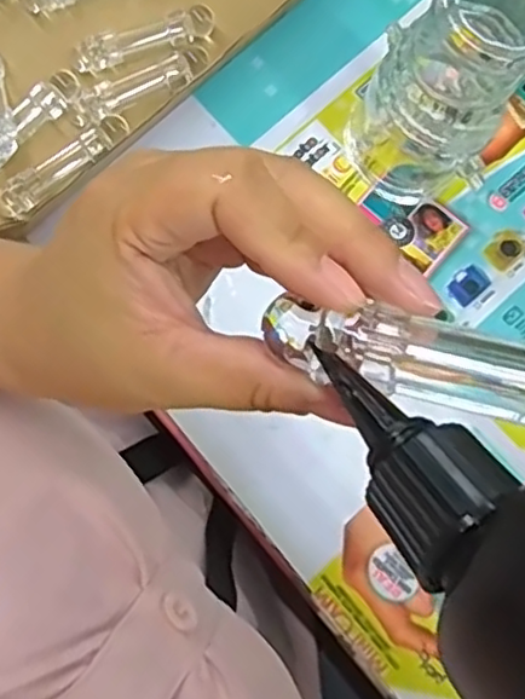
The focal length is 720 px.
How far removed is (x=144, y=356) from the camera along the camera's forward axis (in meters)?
0.197

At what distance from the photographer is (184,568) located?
315 mm

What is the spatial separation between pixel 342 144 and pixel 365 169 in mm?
22

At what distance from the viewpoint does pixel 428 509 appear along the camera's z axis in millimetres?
145

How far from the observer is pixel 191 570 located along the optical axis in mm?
319

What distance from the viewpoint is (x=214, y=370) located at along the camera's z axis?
0.195m

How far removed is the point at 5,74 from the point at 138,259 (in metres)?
0.321

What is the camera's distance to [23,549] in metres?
0.251

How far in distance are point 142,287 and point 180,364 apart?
0.078ft

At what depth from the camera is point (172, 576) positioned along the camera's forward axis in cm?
30.0

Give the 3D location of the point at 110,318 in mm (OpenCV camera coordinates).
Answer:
(-41, -9, 193)

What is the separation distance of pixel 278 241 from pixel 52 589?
0.156 meters

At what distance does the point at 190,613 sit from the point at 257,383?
129 millimetres

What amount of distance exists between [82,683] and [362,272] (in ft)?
0.527

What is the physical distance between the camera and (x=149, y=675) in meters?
0.262

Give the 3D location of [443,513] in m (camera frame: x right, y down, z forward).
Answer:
(0.031, 0.027, 0.143)

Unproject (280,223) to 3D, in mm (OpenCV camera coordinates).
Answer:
(4, -30, 167)

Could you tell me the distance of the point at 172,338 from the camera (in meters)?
0.194
